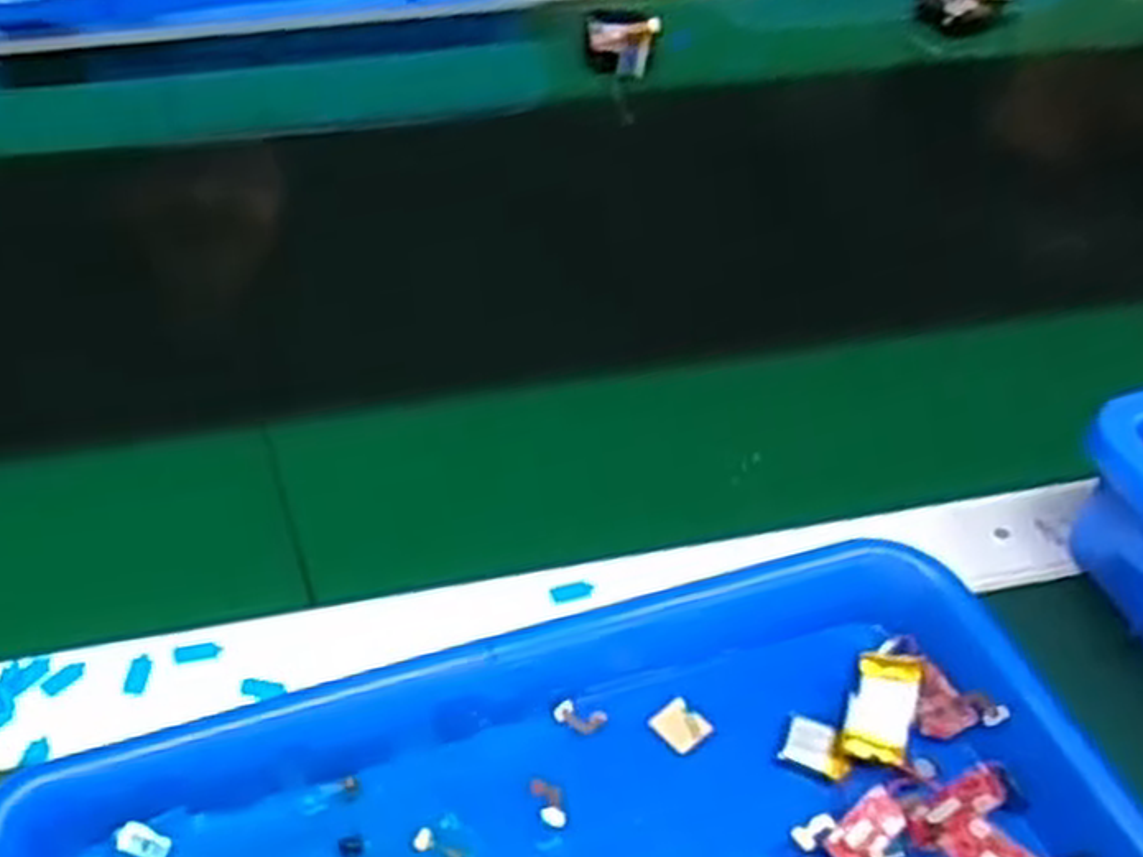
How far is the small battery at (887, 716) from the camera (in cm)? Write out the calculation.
Opposite edges: (893, 651), (868, 762)
Actual span ≈ 3.7 cm
Apparent span = √((893 - 868)² + (762 - 651)²) = 114 px
Focal length ≈ 1280 px
Distance from the camera = focal length · actual span / apparent span = 1280 · 3.7 / 114 = 41.5 cm
